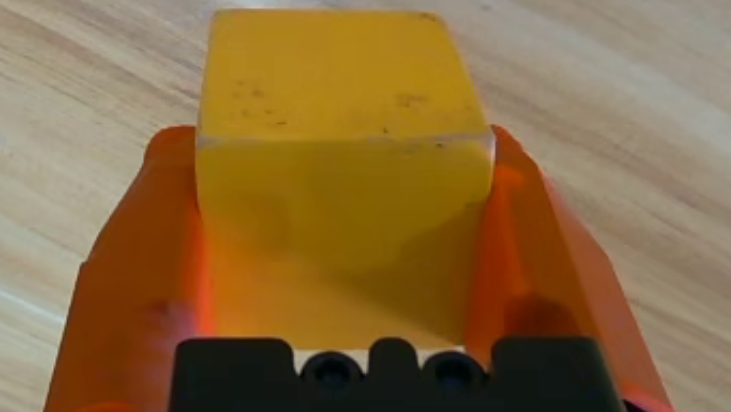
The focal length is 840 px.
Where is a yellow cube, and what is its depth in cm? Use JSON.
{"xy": [344, 127], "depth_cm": 11.5}
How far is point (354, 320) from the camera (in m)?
0.13
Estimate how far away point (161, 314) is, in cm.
10.2
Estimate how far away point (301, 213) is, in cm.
11.9
